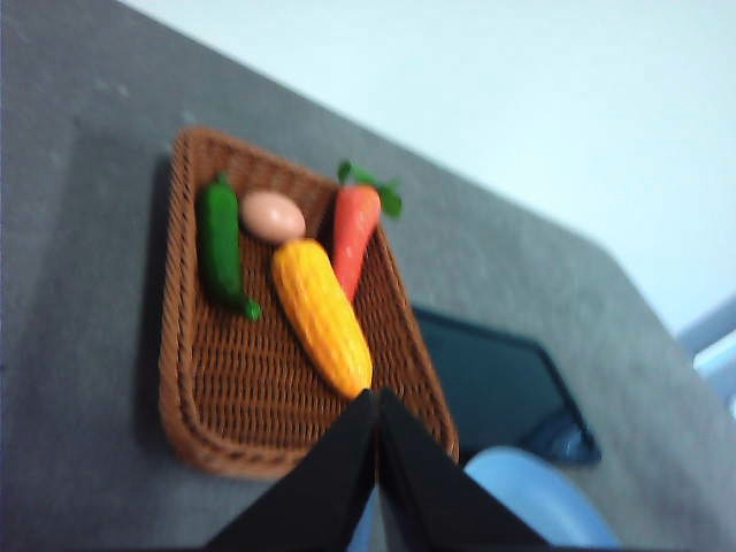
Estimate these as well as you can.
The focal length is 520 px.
Input: The gripper needs to line up with the green pepper at pixel (221,244); what side-to-side move does that take in m?
Output: left: 0.116 m
Input: how far is the hand from the pinkish egg at pixel (273,214) at the finger tips
[m]
Output: 0.336 m
Input: At what distance from the camera does the green pepper at pixel (221,244) appear in m?
Output: 0.387 m
Input: Exercise: find the lateral displacement from the fingertips to the carrot at pixel (354,230). [m]
Output: left: 0.020 m
Input: how much further forward from the jaw tips to the carrot at pixel (354,230)
[m]
Output: 0.338 m
Input: Would the gripper have to move left or right to meet the corn at pixel (323,314)?
Output: left
Input: What distance along the pointing axis separates the jaws from the corn at pixel (323,314) in m?
Output: 0.240 m
